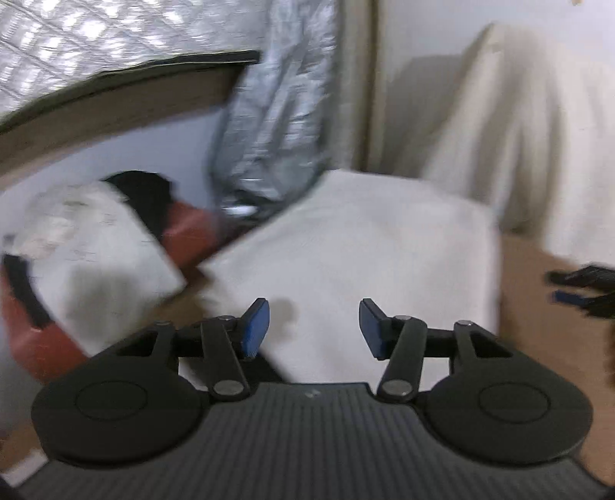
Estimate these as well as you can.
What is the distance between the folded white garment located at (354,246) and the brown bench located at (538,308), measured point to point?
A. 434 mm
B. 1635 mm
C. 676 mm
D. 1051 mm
A.
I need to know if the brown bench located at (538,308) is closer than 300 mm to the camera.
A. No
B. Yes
A.
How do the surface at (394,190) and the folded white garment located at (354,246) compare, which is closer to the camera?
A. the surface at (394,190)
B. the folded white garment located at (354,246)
B.
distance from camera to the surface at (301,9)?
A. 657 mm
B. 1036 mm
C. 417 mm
A.
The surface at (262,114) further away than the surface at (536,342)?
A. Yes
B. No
A.
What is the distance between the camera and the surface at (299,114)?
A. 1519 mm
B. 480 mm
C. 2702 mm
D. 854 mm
D.
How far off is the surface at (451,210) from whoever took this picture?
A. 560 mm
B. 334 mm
B.
